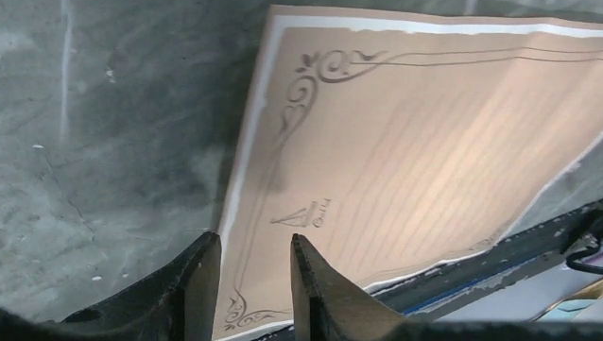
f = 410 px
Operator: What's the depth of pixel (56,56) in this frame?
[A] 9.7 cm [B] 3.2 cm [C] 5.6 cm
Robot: A
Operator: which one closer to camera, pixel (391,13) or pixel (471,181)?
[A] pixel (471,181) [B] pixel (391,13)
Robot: B
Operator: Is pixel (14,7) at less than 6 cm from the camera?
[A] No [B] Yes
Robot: A
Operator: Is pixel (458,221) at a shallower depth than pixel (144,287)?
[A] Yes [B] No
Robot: B
